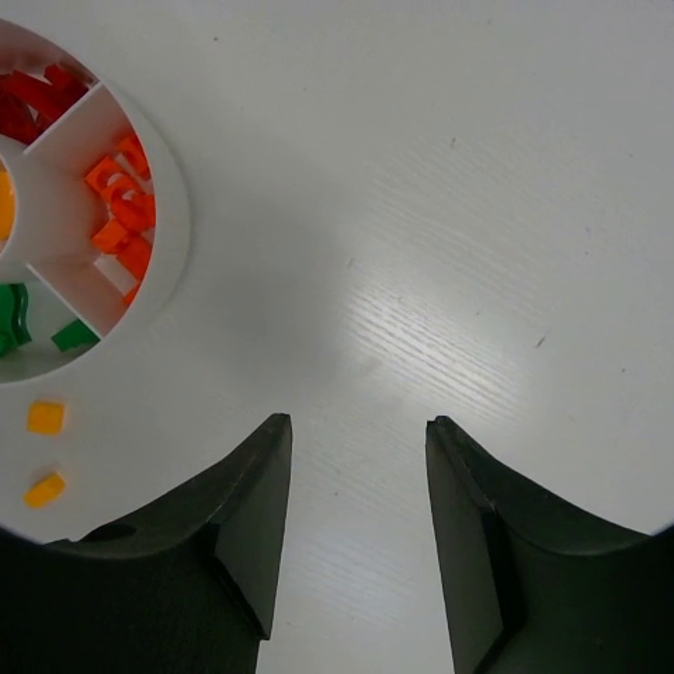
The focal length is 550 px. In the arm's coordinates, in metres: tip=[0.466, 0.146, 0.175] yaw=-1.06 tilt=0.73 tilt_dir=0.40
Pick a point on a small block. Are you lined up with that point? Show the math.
Small block: at (44, 414)
Spot straight below the gripper: (330, 340)
Gap right in the picture: about -0.166 m
Gap up in the picture: about -0.040 m
Picture right, in the arm's axes = (cos(yaw), sin(yaw)) = (cos(-1.06), sin(-1.06)) = (0.489, -0.872)
Picture up, in the arm's axes = (-sin(yaw), cos(yaw)) = (0.872, 0.489)
Move = gap right * picture right + gap up * picture up = -0.166 * (0.489, -0.872) + (-0.040) * (0.872, 0.489) = (-0.116, 0.125) m
Target = tip + move = (0.466, 0.146) + (-0.116, 0.125) = (0.350, 0.271) m
Distance to move = sqrt((-0.116)^2 + 0.125^2) = 0.171 m
Lined up (within 0.02 m)? 0.171 >= 0.02, so no
